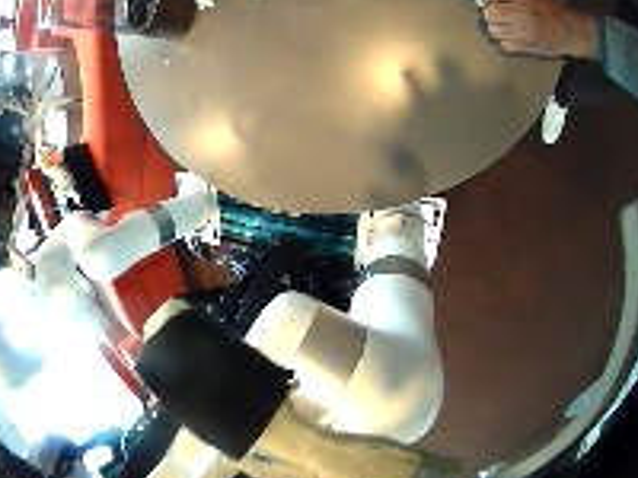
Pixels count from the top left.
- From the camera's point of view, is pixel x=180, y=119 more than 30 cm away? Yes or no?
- yes
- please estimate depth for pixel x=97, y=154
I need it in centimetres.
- approximately 71.4 cm
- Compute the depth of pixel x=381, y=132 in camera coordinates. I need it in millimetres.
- approximately 296 mm
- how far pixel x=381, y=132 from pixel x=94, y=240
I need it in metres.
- approximately 0.480 m
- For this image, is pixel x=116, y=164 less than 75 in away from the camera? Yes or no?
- yes
